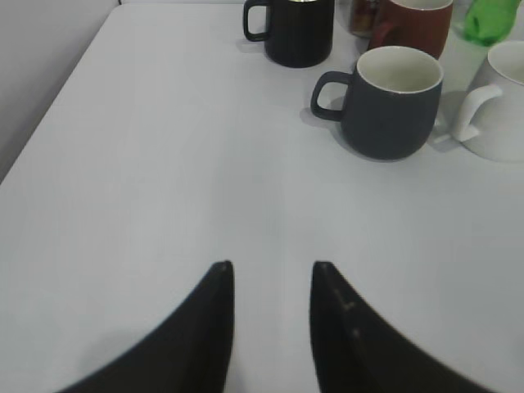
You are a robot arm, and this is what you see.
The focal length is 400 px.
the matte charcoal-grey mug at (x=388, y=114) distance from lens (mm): 361
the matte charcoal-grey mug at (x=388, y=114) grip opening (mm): 118
